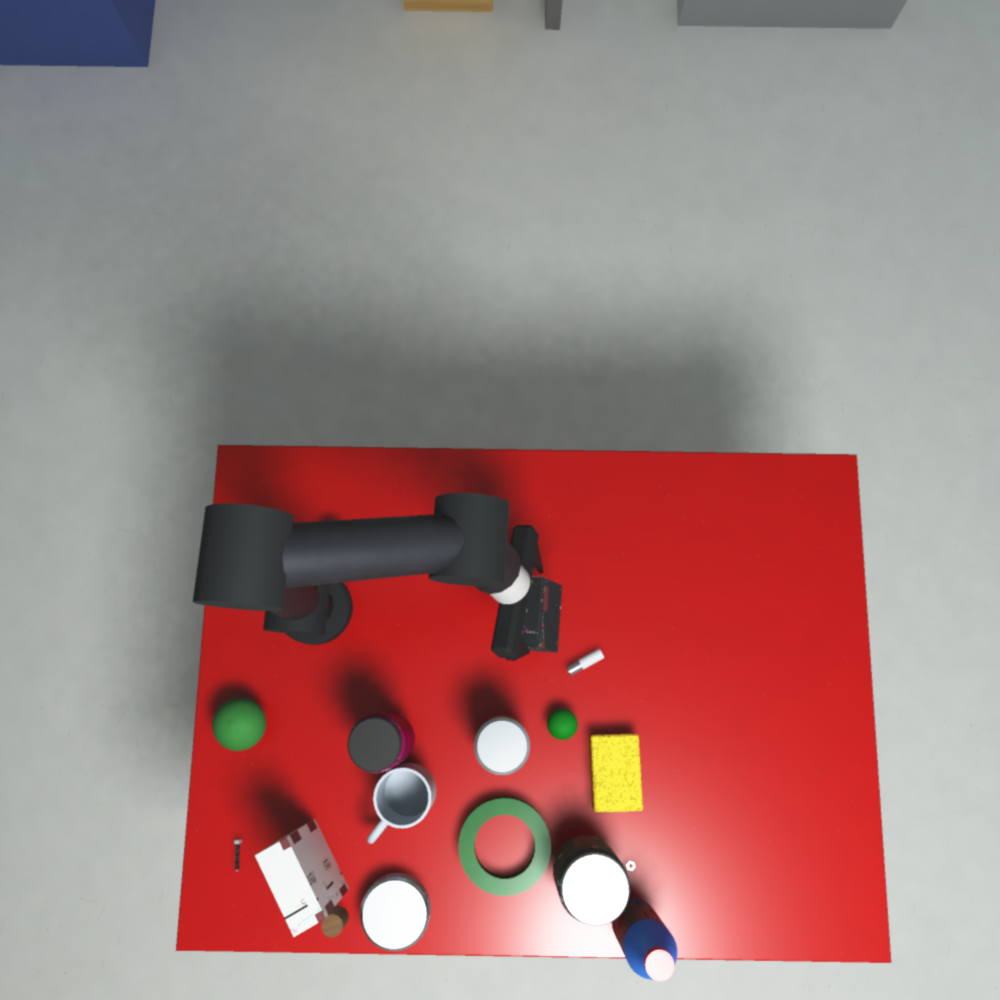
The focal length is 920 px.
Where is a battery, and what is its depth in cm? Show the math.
Position in the image: (584, 662)
Edges: (567, 671), (601, 652)
Apparent size = √((601 − 567)² + (671 − 652)²) = 39 px
Real size ≈ 5.1 cm
Distance = focal length × real size / apparent size = 920 × 5.1 / 39 = 120.3 cm
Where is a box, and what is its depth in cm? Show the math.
Position in the image: (542, 615)
Edges: (539, 651), (544, 578)
Apparent size = √((544 − 539)² + (651 − 578)²) = 73 px
Real size ≈ 8.3 cm
Distance = focal length × real size / apparent size = 920 × 8.3 / 73 = 104.6 cm
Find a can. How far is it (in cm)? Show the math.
Position in the image: (395, 912)
Edges: (360, 912), (430, 912)
Apparent size = 430 − 360 = 70 px
Real size ≈ 8.5 cm
Distance = focal length × real size / apparent size = 920 × 8.5 / 70 = 111.7 cm
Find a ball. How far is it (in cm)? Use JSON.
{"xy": [562, 724], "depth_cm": 116.7}
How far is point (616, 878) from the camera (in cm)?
104.7
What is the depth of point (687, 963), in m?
1.845
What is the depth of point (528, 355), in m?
2.116
